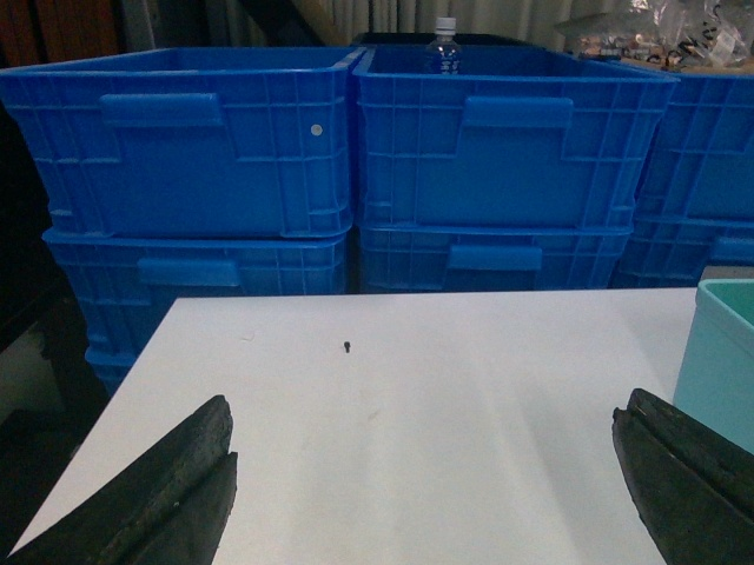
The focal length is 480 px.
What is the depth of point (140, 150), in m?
0.439
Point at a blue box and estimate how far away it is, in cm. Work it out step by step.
Position in the image: (428, 259)
Opposite edges: (360, 260), (615, 262)
Apparent size = sqrt((615 - 360)^2 + (262 - 260)^2) = 255 px
True size ≈ 29.3 cm
Depth = focal length * true size / apparent size = 480 * 29.3 / 255 = 55.2 cm
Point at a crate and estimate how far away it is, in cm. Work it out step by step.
Position in the image: (203, 141)
Opposite edges: (27, 143), (351, 143)
Apparent size = 351 - 27 = 324 px
True size ≈ 30.3 cm
Depth = focal length * true size / apparent size = 480 * 30.3 / 324 = 44.9 cm
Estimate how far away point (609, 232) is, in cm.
52.2
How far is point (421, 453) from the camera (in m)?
0.327
